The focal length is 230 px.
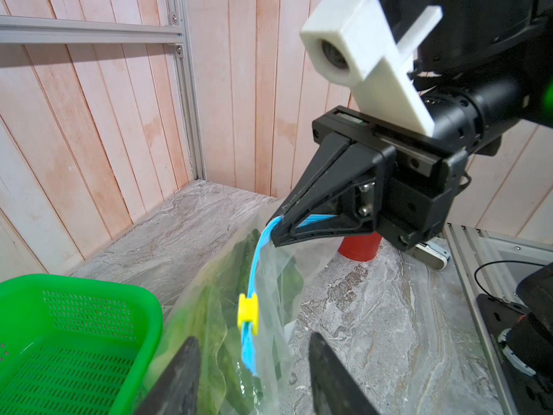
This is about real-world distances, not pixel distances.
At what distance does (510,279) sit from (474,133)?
0.494 m

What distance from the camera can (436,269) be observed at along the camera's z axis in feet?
1.626

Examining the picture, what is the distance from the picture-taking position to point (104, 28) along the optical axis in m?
0.407

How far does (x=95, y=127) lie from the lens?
1.473 ft

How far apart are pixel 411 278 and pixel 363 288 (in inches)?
4.06

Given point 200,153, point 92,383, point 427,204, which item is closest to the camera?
point 427,204

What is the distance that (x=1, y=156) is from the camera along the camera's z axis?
320 millimetres

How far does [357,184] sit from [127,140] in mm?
564

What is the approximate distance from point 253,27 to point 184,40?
0.620 ft

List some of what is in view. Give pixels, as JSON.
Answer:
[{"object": "clear zip-top plastic bag", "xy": [275, 277]}]

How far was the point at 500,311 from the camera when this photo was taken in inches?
16.44

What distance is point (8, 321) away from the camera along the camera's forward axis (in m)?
0.281

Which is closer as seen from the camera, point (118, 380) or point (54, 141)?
point (118, 380)

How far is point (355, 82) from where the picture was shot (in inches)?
4.44

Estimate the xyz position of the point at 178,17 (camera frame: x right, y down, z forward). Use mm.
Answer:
(-246, -444, 565)

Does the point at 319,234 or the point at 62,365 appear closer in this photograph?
the point at 319,234

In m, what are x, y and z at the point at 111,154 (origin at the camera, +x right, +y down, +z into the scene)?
(-0.371, -0.111, 0.488)

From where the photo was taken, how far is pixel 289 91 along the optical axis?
59.8 centimetres
